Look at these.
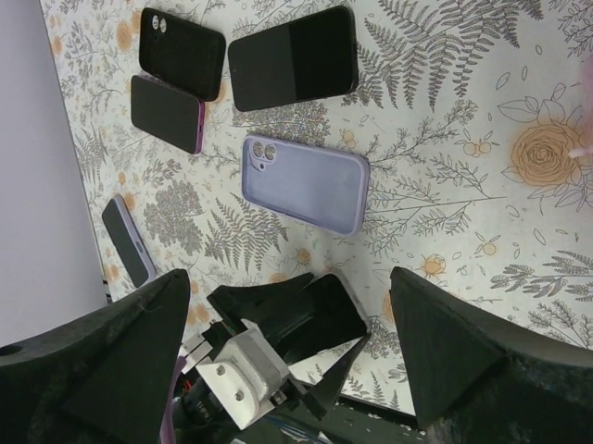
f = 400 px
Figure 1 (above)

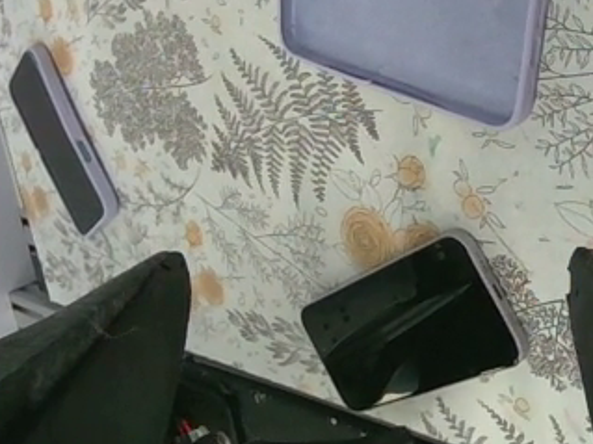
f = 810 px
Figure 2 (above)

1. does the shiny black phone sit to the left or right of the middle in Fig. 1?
Left.
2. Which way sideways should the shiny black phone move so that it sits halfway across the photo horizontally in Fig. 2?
Left.
